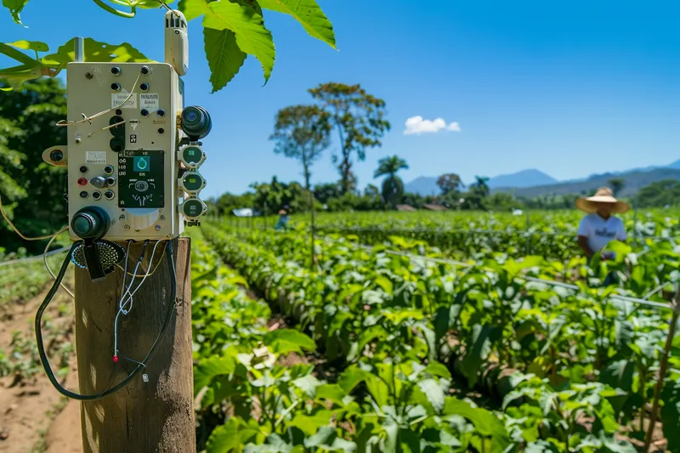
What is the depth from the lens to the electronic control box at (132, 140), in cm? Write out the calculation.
Edges: (122, 62), (123, 241)
Physical size parallel to the image plane: about 38.9 cm
Size in pixels = sqrt((123 - 122)^2 + (241 - 62)^2) = 179 px
Focal length: about 490 px
Depth = focal length * physical size / size in pixels = 490 * 38.9 / 179 = 106.5 cm
